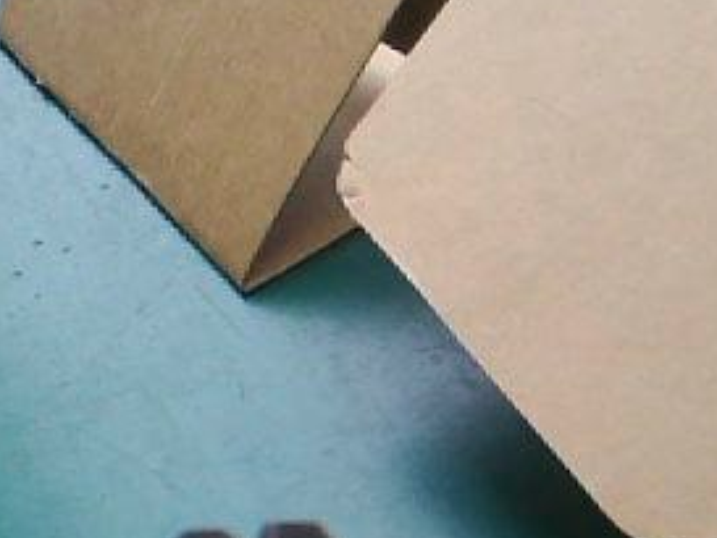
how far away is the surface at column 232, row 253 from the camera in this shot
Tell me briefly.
The surface at column 232, row 253 sits about 15.0 inches away.
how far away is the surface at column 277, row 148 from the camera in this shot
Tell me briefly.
The surface at column 277, row 148 sits about 14.8 inches away.
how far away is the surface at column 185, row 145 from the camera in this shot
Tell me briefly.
The surface at column 185, row 145 sits about 15.8 inches away.
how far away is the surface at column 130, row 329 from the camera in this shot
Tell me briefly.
The surface at column 130, row 329 sits about 14.6 inches away.
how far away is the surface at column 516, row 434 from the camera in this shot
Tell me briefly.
The surface at column 516, row 434 sits about 13.1 inches away.
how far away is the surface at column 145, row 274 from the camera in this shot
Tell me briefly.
The surface at column 145, row 274 sits about 15.2 inches away.
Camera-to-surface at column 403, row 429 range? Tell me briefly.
I'd say 13.3 inches.
